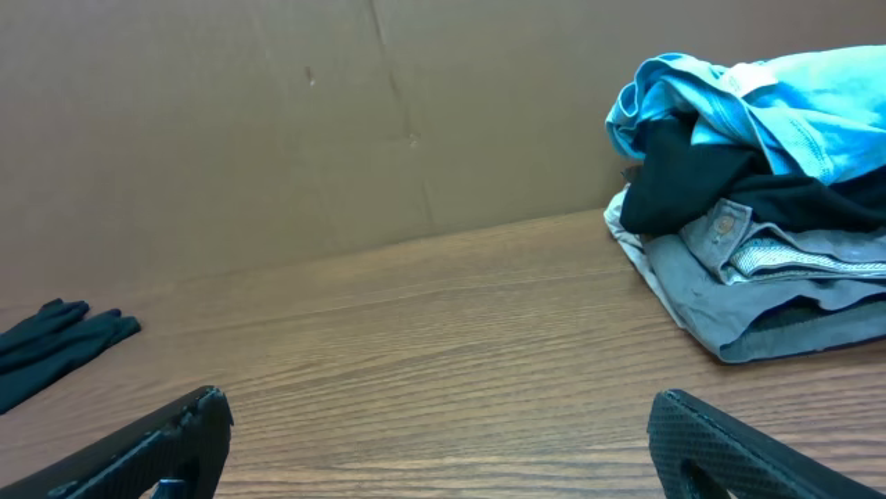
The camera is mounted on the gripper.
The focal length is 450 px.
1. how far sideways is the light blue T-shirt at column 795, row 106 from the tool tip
It comes to 26.3 cm right.
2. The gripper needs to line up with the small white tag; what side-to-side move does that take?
For the small white tag: 23.4 cm right.
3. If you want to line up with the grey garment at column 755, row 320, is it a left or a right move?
I'm going with right.
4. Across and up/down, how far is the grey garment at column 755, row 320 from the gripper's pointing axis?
Shift 21.2 cm right and 9.8 cm down.
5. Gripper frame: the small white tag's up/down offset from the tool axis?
The small white tag is 4.8 cm up.
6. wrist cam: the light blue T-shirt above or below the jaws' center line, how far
About 2.9 cm up.
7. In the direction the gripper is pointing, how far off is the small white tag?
Still 29.6 cm.
